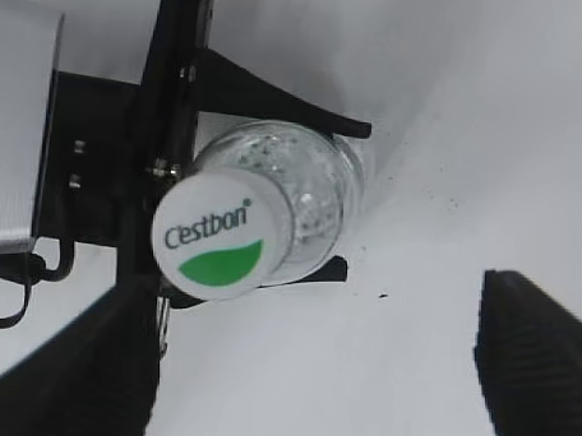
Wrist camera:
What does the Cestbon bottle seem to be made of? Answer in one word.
Plastic
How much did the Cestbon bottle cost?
The photo doesn't show the bottle's price, so I can't tell.
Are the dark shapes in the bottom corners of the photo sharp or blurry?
Blurry and out of focus
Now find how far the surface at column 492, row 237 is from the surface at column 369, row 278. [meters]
0.065
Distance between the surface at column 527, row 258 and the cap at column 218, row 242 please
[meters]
0.207
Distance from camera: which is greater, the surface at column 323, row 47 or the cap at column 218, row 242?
surface at column 323, row 47
